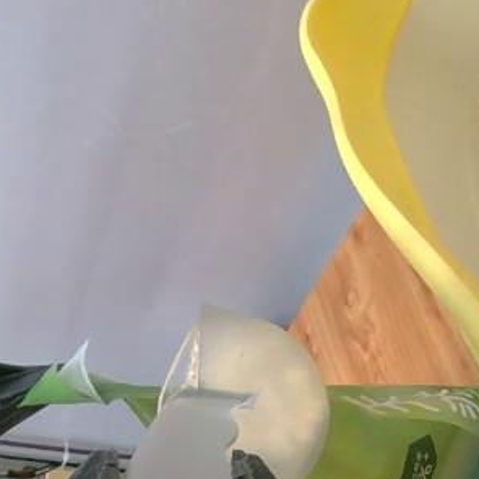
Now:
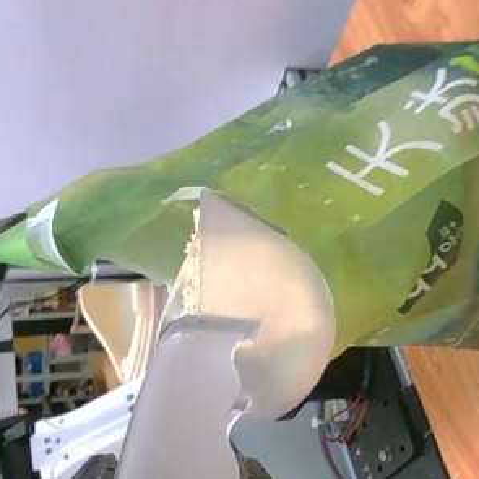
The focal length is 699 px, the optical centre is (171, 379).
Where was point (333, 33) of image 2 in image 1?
[295, 305]
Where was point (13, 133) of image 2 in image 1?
[22, 336]
